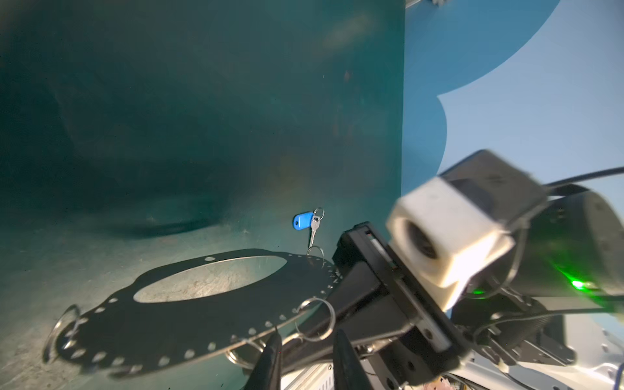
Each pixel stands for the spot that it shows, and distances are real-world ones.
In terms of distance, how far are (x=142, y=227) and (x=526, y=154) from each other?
2.458 ft

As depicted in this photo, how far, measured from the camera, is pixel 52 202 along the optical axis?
0.502ft

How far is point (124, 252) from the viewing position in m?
0.18

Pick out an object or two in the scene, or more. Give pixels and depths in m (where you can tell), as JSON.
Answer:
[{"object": "blue tag", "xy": [302, 220], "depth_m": 0.343}, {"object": "keyring", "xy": [202, 324]}]

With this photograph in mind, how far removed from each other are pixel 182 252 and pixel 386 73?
57.0 cm

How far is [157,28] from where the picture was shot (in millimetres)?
190

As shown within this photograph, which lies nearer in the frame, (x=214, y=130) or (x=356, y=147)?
(x=214, y=130)

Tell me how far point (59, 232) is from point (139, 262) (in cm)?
5.5

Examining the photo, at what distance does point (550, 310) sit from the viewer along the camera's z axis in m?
0.14

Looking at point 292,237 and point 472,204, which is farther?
point 292,237

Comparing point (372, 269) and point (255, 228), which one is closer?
point (372, 269)

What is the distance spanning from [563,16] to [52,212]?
0.84 meters

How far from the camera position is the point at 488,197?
7.9 cm

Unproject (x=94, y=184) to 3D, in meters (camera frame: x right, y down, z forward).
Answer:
(-0.164, -0.024, 0.168)

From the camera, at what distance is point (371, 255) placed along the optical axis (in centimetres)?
14.8

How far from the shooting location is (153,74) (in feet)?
0.62

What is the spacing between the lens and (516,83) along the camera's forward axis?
0.51 meters

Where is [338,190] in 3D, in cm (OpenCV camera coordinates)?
(5.9, -4.6, 41.2)
